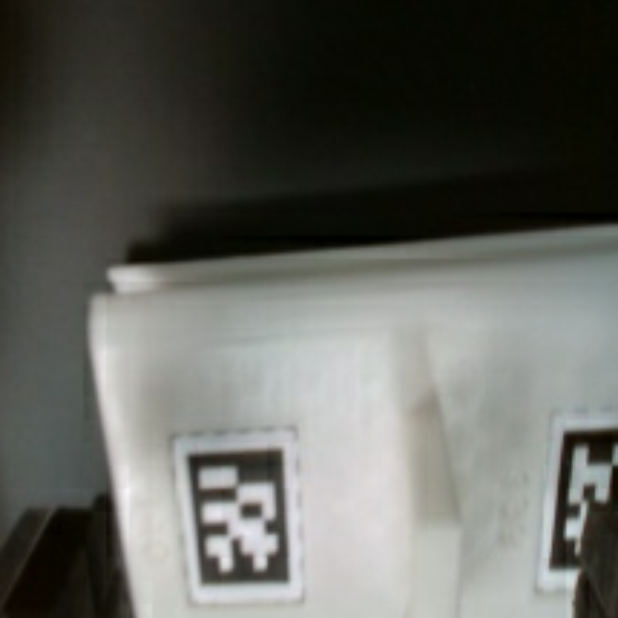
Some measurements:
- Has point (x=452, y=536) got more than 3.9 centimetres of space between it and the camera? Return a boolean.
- true
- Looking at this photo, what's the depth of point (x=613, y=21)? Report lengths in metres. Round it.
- About 0.08 metres.
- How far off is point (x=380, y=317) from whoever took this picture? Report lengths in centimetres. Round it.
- I'd estimate 8 centimetres.
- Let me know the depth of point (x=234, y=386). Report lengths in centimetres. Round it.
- 9 centimetres.
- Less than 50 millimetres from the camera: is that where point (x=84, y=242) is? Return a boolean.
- false
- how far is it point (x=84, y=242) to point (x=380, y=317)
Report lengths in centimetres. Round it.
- Approximately 6 centimetres.
